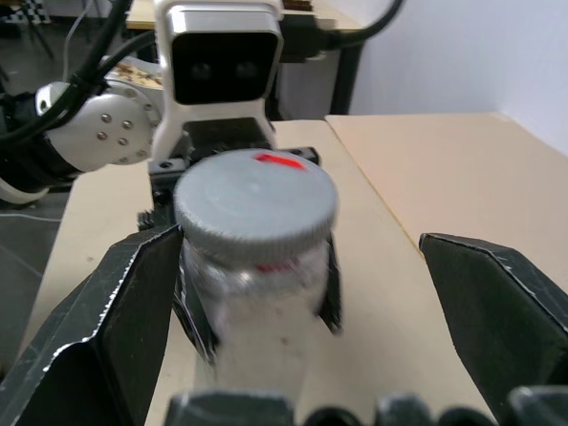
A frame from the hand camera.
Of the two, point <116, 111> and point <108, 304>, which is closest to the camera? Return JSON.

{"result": "point <108, 304>"}

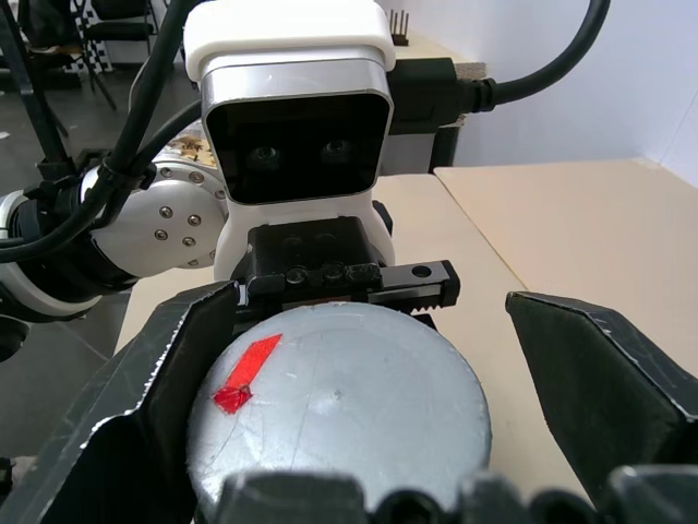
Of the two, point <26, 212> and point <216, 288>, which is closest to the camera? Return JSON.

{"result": "point <216, 288>"}

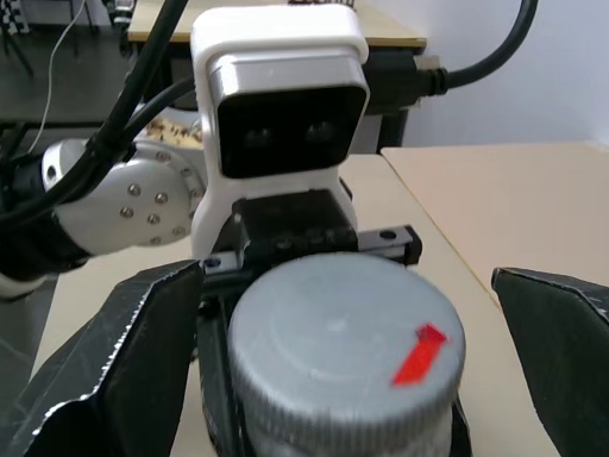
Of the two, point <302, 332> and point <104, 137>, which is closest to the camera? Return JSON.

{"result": "point <302, 332>"}

